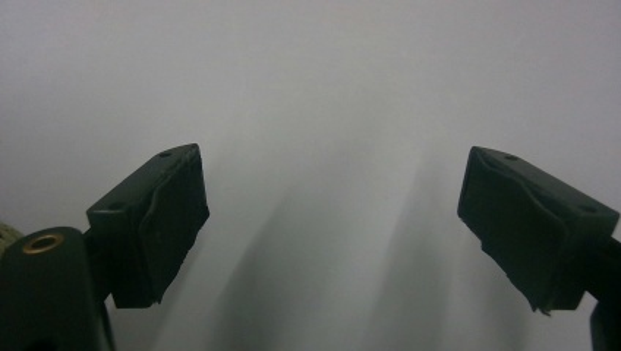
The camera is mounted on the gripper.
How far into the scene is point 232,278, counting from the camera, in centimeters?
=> Estimated at 11.3 centimeters.
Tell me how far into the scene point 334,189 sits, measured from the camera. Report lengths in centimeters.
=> Roughly 12.7 centimeters from the viewpoint.
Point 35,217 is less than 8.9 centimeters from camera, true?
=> no
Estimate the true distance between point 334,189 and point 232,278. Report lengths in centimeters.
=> That's roughly 5.1 centimeters.
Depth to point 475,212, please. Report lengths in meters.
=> Approximately 0.090 meters.
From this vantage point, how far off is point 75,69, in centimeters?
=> About 17.1 centimeters.
